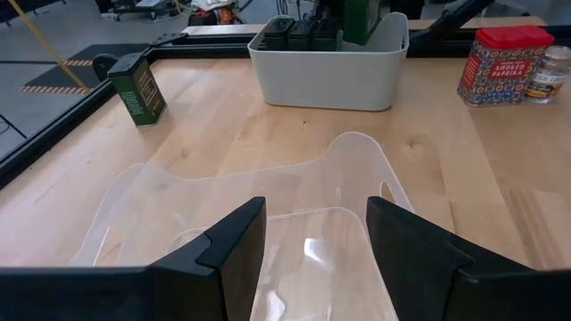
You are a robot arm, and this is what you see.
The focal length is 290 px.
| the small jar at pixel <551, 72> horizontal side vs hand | Right. |
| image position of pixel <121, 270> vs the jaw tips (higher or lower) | Lower. |
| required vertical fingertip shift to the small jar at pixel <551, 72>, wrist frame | Up: 4.1cm. |
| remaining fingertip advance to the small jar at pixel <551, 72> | 24.7cm. |
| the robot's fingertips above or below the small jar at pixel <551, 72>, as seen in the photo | Below. |
